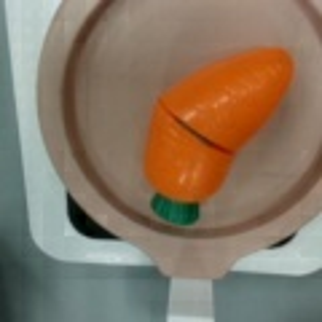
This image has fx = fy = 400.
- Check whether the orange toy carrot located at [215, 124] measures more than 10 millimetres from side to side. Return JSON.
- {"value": true}
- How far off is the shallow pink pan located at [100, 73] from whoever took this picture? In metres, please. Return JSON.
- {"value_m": 0.168}
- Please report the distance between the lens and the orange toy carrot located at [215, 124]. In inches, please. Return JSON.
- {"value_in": 5.4}
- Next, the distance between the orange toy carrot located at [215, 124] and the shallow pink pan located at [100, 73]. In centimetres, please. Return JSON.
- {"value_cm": 6.0}
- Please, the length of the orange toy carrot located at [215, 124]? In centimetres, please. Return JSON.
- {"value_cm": 6.1}
